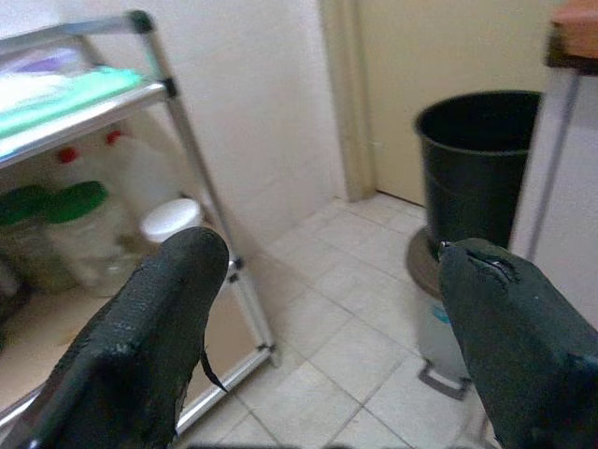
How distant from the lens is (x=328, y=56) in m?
1.209

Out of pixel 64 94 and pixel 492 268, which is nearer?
pixel 492 268

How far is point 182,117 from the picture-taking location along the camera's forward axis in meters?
0.584

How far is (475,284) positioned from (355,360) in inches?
37.15

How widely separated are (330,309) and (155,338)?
1.074 meters

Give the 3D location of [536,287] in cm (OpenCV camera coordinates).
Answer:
(4.3, 1.1, 7.0)

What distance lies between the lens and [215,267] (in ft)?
0.305

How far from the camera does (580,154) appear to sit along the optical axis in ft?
1.057

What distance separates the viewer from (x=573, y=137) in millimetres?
319

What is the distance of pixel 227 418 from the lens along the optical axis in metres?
0.901

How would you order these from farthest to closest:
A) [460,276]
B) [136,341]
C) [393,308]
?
[393,308], [460,276], [136,341]

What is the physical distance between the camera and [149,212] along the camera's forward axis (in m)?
0.717

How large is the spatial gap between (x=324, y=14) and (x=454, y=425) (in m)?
1.132

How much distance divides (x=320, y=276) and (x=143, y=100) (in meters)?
0.814

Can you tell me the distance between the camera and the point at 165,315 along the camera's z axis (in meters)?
0.065

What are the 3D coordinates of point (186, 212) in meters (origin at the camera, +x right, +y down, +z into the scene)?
(-0.210, -0.022, 0.690)

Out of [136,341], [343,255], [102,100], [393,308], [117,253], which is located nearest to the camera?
[136,341]

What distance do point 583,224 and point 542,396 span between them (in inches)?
14.52

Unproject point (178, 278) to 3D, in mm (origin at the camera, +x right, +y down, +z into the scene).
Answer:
(-24, 10, 74)

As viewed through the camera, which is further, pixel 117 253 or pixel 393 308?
pixel 393 308

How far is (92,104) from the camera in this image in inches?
20.55

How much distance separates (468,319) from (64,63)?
0.821 meters
